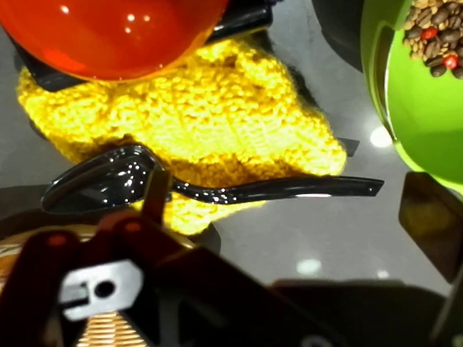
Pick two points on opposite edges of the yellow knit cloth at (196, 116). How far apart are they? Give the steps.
Physical size ≈ 15.7 cm
Edges: (42, 133), (304, 105)
Size in pixels = √((304 - 42)² + (133 - 105)²) = 263 px
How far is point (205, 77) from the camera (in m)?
0.22
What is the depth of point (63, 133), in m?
0.25
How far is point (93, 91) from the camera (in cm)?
23.9
